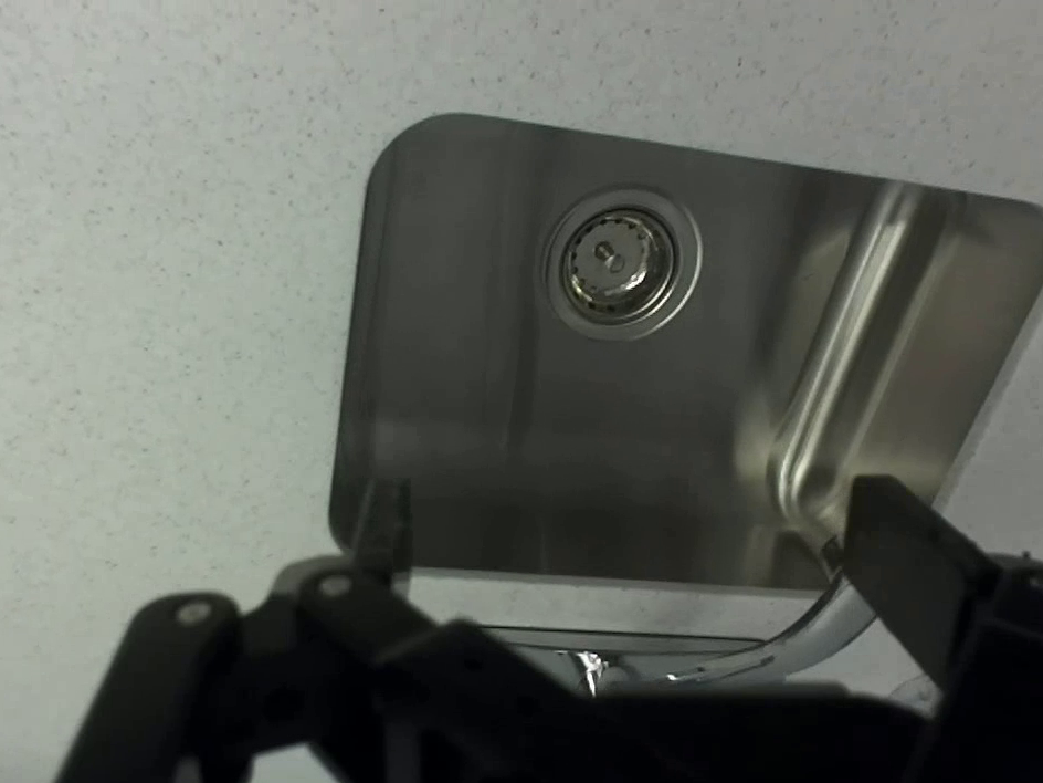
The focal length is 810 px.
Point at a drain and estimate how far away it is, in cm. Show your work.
Location: (623, 250)
Edges: (546, 264), (698, 264)
Apparent size = 698 - 546 = 152 px
Physical size ≈ 11.2 cm
Depth = focal length · physical size / apparent size = 810 · 11.2 / 152 = 59.7 cm
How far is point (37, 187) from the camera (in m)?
0.367
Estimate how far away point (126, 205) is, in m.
0.375
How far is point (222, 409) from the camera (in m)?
0.429
